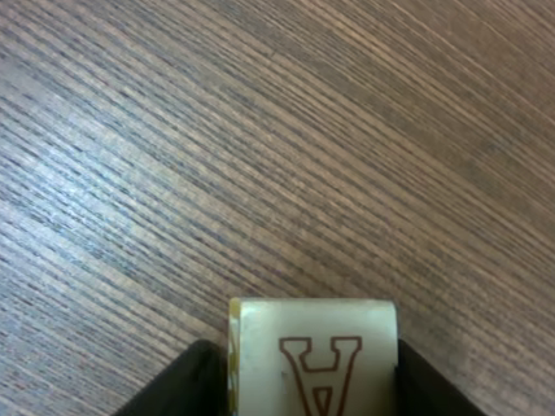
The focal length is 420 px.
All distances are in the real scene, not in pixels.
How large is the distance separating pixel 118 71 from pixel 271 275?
0.220ft

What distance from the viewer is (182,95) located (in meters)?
0.115

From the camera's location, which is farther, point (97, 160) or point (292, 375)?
point (97, 160)

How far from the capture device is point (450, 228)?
0.121m

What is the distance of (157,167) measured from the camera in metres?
0.111

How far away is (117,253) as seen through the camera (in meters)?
0.106

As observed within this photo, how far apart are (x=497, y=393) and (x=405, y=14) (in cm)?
11.8

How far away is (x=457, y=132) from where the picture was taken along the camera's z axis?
12.7 cm

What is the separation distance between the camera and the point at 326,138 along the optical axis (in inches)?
4.71

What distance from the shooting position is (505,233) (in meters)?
0.124

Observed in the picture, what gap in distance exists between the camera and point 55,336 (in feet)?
0.327

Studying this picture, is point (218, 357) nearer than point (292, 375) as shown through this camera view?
No

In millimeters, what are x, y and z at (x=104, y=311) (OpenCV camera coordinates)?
(-41, 25, 102)

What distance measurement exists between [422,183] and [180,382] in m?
0.086

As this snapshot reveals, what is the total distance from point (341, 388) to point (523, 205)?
8.7 centimetres

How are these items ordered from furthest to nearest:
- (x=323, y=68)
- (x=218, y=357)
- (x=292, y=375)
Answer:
(x=323, y=68), (x=218, y=357), (x=292, y=375)

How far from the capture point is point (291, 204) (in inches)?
4.51

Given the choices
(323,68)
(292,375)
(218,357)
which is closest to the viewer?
(292,375)

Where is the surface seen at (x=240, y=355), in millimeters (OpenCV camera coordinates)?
(-7, 28, 80)

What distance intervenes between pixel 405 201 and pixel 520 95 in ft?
0.189

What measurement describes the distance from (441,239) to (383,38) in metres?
0.064

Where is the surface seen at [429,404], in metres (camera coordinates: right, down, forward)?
(0.025, 0.032, 0.066)

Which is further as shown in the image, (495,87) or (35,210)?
(495,87)
